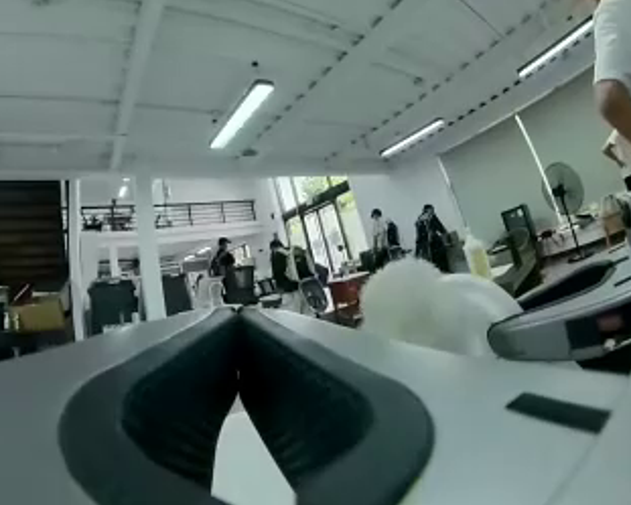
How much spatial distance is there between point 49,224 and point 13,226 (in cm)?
54.7

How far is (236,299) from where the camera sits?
4417 millimetres

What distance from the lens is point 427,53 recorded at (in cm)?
289.4

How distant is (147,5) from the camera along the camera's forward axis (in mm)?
1237

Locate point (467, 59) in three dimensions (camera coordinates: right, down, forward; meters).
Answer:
(2.011, -2.180, 3.245)

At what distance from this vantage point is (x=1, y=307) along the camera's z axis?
246.7 centimetres

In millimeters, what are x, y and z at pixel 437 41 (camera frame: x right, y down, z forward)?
(1399, -2056, 2707)

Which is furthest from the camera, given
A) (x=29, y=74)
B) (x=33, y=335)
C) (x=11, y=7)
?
(x=33, y=335)

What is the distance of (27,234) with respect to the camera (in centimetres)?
323.4

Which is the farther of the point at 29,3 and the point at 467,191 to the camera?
the point at 467,191

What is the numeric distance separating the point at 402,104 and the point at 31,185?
525.1cm

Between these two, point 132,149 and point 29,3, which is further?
point 132,149

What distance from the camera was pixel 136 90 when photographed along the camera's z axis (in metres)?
1.931

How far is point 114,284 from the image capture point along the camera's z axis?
10.660 feet

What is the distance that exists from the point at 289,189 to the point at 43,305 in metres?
4.652

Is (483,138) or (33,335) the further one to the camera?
(483,138)

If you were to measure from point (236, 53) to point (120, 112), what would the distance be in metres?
1.214

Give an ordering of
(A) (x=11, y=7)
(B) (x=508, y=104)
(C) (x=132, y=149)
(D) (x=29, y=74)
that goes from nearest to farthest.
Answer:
1. (A) (x=11, y=7)
2. (D) (x=29, y=74)
3. (C) (x=132, y=149)
4. (B) (x=508, y=104)

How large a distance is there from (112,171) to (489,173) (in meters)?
6.255

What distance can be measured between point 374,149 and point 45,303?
17.812 feet

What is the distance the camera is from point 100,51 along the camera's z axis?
1537 mm

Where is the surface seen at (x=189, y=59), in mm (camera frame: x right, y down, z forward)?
(-978, -1539, 1986)

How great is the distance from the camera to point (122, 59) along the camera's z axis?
5.600 ft
